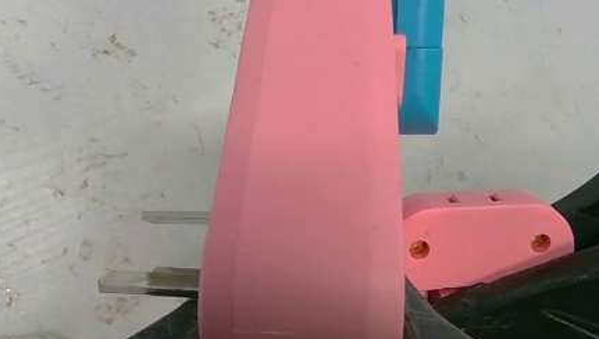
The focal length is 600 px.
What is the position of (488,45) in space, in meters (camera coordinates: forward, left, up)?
(0.459, -0.146, 0.095)

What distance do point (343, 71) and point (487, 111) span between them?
357 millimetres

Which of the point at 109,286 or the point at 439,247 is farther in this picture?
the point at 109,286

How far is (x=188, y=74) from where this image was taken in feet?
1.115

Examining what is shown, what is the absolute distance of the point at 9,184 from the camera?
287 mm

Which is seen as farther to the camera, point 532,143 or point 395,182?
point 532,143

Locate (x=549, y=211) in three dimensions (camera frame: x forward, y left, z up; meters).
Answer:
(0.170, -0.073, -0.012)

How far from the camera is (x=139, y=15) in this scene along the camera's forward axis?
0.334m

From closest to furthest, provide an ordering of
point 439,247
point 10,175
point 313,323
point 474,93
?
point 313,323 → point 439,247 → point 10,175 → point 474,93

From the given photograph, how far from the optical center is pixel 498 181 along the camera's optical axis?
17.10 inches

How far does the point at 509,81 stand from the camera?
1.517 ft

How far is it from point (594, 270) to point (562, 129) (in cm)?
35.8

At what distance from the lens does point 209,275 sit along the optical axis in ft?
0.311

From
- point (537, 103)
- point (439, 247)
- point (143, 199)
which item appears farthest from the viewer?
point (537, 103)

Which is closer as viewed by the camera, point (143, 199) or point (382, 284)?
point (382, 284)

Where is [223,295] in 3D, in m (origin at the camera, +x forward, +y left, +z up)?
(0.093, 0.012, -0.020)

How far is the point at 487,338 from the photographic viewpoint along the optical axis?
0.165 m

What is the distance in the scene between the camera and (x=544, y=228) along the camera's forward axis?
6.67 inches

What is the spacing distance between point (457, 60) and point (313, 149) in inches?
14.37

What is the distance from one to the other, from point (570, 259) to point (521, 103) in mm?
326

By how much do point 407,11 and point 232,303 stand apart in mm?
92

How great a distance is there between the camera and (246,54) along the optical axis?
117 millimetres
